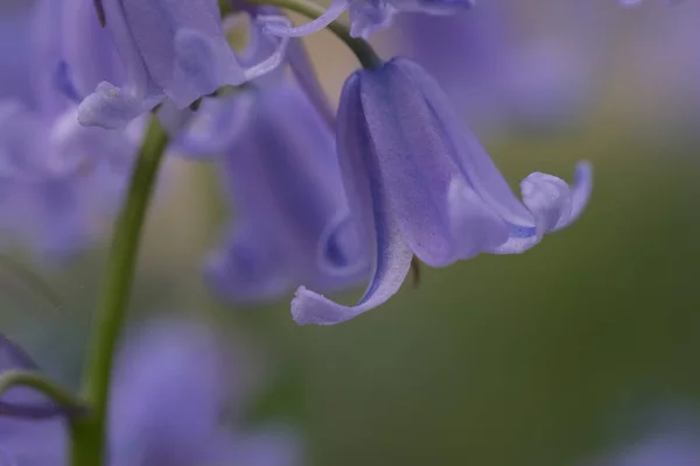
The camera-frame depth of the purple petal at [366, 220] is 10cm.
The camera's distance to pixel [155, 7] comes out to 9cm.
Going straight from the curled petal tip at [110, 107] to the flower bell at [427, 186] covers 2cm.
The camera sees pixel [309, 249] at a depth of 12cm.
